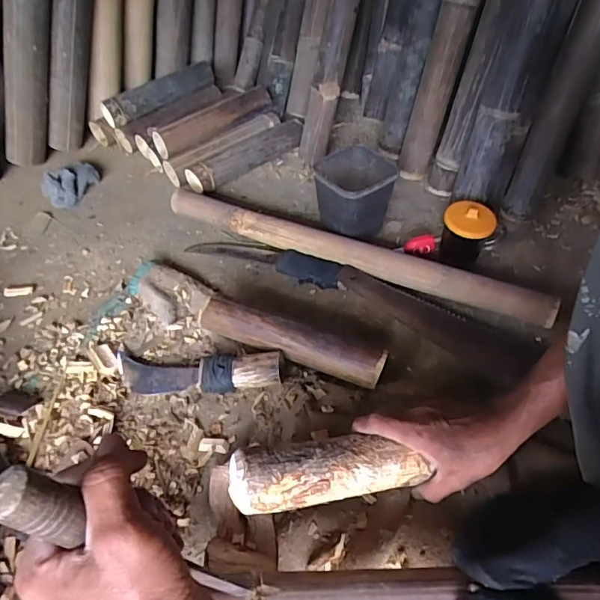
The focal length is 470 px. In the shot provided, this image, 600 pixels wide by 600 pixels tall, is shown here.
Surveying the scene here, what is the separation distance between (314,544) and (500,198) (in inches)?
25.66

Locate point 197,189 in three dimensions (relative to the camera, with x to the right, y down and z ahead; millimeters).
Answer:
(-197, -213, 908)

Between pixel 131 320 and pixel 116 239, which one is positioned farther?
pixel 116 239

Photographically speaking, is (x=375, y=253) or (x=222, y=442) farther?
(x=375, y=253)

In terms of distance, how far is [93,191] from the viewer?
92.9cm

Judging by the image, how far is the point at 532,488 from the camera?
53.0 cm

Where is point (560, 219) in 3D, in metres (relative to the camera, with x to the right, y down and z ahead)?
(0.470, -0.145, 0.848)

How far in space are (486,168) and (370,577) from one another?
0.62 meters

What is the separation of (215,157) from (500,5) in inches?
20.93

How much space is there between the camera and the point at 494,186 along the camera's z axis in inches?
32.48

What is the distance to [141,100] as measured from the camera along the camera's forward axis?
990 mm

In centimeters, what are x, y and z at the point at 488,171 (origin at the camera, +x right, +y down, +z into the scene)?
(30.7, -20.9, 76.4)

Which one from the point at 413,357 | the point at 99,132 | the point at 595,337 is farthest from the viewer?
the point at 99,132

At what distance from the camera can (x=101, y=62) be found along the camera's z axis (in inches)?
37.55

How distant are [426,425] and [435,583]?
0.14m

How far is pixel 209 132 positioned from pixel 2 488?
83.6 cm

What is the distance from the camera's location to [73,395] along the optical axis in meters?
0.63

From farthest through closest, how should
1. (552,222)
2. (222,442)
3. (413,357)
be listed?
(552,222) → (413,357) → (222,442)

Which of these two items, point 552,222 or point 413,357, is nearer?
point 413,357

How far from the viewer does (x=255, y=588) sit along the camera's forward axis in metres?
0.40

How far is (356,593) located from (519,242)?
0.64 meters

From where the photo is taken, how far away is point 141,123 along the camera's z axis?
39.05 inches

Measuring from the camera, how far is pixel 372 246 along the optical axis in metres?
0.74
